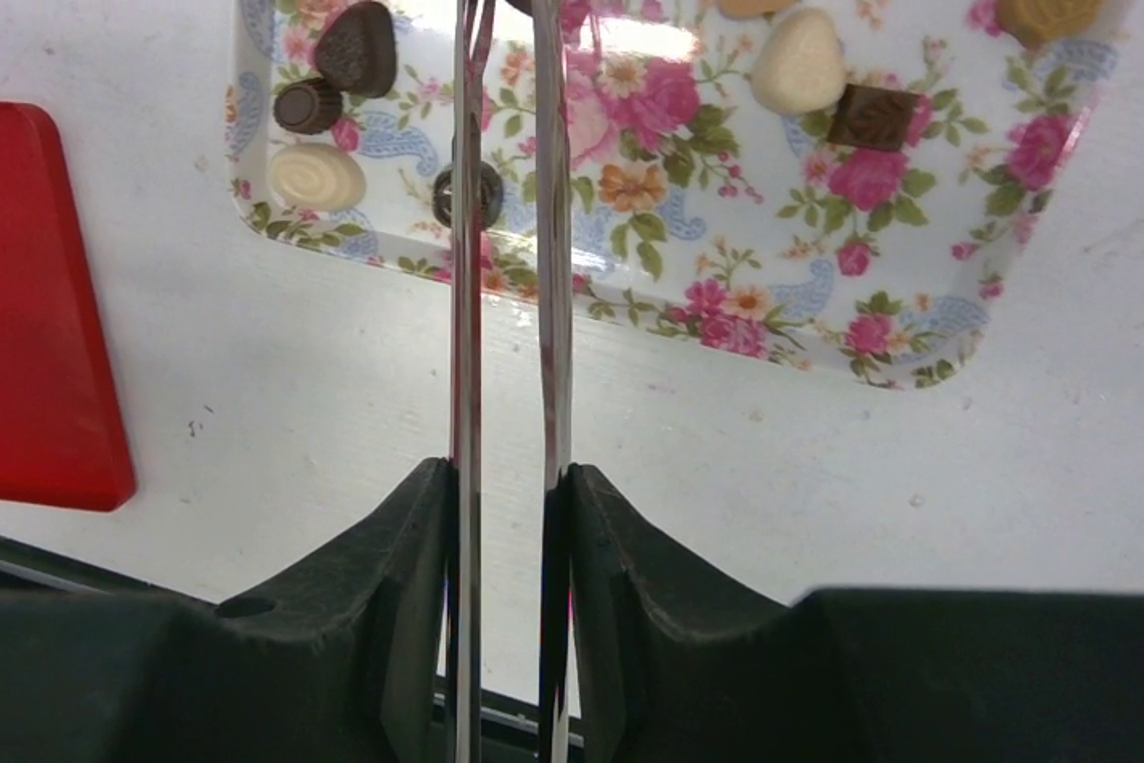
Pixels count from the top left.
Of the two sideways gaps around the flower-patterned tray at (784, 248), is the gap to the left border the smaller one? No
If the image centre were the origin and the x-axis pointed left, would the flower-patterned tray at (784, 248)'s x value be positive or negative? Negative
